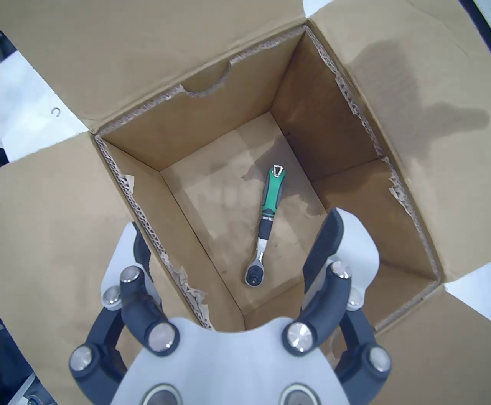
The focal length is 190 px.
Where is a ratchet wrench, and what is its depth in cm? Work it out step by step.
Pixel: (266, 219)
Edges: (252, 286), (277, 164)
Span in pixels = √((277 − 252)² + (286 − 164)²) = 125 px
Physical span ≈ 20.1 cm
Depth = focal length × physical span / span in pixels = 190 × 20.1 / 125 = 30.6 cm
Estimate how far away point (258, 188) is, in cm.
31.8
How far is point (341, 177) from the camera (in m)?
0.244
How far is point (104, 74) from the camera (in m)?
0.134
